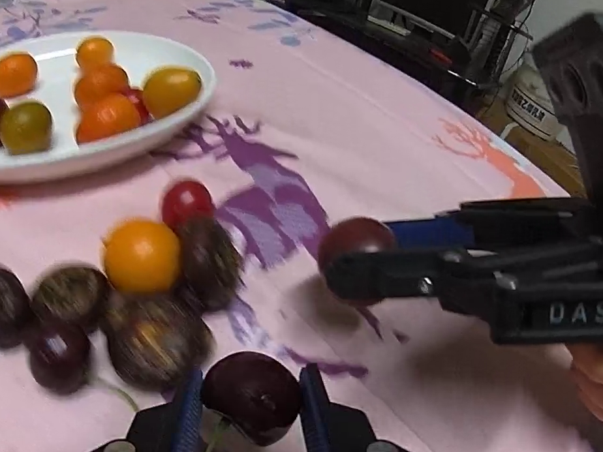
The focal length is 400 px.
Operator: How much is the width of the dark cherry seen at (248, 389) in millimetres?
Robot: approx. 29 mm
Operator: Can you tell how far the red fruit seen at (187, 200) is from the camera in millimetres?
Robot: approx. 204 mm
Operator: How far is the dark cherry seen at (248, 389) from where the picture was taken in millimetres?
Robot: approx. 110 mm
